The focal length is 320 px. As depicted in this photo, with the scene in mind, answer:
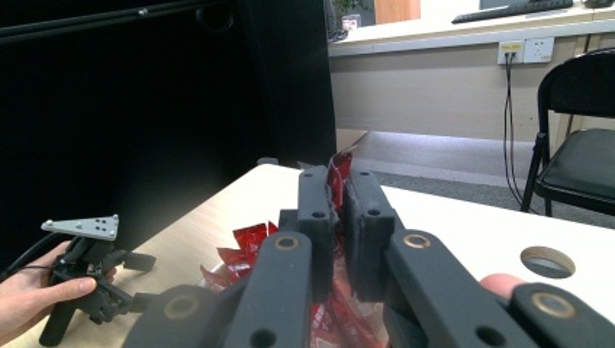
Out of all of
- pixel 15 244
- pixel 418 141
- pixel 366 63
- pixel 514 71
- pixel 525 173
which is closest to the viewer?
pixel 15 244

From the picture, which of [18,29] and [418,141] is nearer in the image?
[18,29]

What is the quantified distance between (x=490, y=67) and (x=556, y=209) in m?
0.68

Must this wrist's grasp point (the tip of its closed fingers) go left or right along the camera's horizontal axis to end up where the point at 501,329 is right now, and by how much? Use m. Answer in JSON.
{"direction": "right", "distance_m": 0.021}

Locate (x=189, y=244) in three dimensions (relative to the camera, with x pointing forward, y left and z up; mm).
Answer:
(533, 198, -118)

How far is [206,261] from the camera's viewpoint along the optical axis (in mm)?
486

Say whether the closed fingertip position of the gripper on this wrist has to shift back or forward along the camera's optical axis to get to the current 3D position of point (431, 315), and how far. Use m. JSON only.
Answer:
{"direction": "back", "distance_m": 0.059}

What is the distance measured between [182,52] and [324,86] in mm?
613

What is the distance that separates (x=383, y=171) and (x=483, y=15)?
0.93m

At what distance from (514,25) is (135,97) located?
144.9cm

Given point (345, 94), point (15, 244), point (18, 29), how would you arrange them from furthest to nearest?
point (345, 94), point (15, 244), point (18, 29)

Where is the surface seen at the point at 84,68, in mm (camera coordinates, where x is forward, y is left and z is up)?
(968, 686, 329)

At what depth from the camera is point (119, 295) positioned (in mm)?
378

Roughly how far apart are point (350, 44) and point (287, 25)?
0.52m

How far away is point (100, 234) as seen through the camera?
37.2 centimetres

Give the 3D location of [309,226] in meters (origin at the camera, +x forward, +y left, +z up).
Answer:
(0.080, -0.001, -0.013)

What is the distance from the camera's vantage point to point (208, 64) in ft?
4.13

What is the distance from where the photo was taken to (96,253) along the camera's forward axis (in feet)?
1.24

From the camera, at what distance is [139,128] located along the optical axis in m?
1.11

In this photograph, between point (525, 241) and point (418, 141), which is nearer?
point (525, 241)

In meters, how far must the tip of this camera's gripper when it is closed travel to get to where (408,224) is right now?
0.38

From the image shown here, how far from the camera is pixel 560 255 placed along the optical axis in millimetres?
365

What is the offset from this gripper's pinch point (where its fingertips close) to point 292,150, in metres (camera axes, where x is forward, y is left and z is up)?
(1.363, 0.074, 0.124)

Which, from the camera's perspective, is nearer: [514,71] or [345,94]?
[514,71]

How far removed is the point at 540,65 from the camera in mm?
1221

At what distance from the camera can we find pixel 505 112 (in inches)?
53.16

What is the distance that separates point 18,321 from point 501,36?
1.58 m
